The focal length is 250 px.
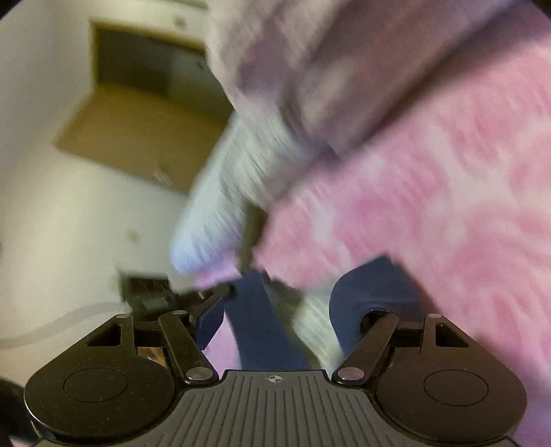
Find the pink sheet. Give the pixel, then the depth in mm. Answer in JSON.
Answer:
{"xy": [448, 206], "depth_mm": 135}

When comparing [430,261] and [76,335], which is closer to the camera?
[430,261]

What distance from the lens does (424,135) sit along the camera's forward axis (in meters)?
0.166

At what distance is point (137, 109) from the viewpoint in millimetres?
1903

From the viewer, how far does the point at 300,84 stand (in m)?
0.223

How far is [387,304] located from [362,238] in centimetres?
8.2

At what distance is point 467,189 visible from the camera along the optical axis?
0.400 feet

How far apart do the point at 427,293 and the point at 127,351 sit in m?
0.154

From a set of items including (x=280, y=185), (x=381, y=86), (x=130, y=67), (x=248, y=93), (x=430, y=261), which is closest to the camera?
(x=430, y=261)

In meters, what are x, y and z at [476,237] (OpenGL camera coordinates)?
(0.115, 0.001, -0.111)

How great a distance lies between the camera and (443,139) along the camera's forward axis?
14.7cm

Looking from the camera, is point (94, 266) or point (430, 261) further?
point (94, 266)

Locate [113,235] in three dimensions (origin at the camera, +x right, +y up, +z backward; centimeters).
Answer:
(-116.3, 2.5, -166.0)

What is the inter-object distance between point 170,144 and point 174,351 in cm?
220.8

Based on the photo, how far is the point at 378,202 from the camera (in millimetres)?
200

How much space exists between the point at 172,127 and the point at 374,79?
86.46 inches

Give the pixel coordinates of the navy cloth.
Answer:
[255,327]

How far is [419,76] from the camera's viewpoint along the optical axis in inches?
6.69

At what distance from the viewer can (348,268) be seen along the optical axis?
0.214 m
